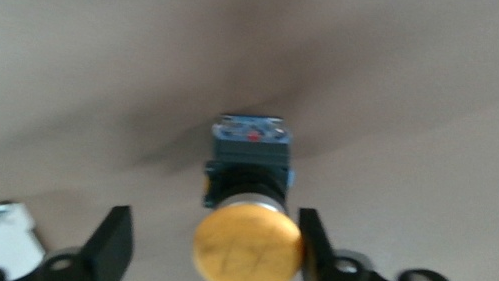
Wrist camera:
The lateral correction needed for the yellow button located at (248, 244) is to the right.
